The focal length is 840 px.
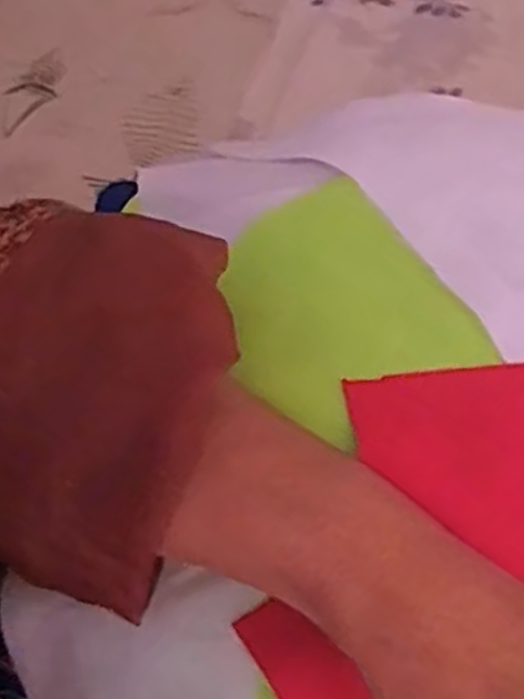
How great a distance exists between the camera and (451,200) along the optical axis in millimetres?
316

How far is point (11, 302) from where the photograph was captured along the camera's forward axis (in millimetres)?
256

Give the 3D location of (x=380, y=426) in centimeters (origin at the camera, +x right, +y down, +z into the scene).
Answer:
(3.8, 2.4, 26.7)

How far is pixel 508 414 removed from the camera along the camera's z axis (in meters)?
0.268

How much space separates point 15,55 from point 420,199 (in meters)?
0.625

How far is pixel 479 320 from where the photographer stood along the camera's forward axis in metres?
0.286

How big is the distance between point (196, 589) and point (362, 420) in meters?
0.074

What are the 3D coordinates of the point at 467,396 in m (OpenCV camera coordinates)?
(0.066, 0.015, 0.271)

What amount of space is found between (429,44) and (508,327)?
613mm

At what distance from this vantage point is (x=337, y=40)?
2.752ft

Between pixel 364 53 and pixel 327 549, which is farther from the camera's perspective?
pixel 364 53

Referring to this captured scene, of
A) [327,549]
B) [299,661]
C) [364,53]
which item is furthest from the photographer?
[364,53]

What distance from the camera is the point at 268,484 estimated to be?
0.216 meters

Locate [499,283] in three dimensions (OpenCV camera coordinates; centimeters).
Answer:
(8.2, -2.3, 29.3)

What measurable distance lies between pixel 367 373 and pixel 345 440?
0.026 m

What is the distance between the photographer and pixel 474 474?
0.258m

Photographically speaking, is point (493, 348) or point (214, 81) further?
point (214, 81)

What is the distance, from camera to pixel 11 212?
0.273 meters

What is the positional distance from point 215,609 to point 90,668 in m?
0.047

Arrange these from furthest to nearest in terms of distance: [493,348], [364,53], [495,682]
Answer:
[364,53] > [493,348] > [495,682]

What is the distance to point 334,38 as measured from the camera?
0.838 meters

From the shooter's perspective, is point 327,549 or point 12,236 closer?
point 327,549

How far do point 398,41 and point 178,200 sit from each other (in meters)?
0.578
